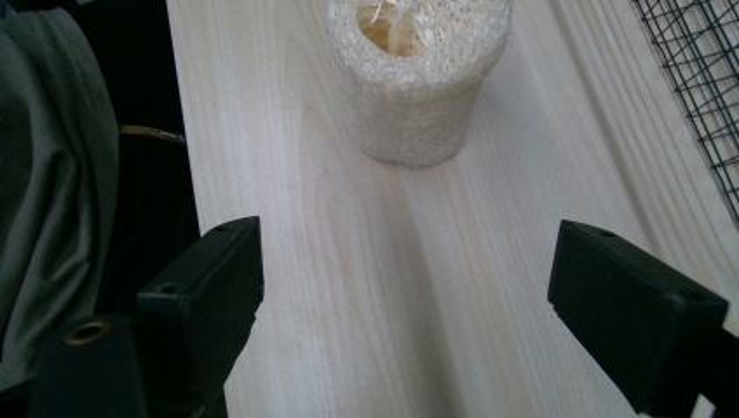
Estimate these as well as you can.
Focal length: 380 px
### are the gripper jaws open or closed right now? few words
open, holding nothing

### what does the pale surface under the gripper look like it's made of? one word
wood

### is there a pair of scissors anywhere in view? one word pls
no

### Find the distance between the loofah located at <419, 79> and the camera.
The camera is 4.6in from the loofah located at <419, 79>.

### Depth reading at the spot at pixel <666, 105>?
It's 7.2in away.

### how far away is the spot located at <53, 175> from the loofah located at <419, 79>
Roughly 10.7in in a straight line.

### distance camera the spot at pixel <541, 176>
Looks like 7.2in.

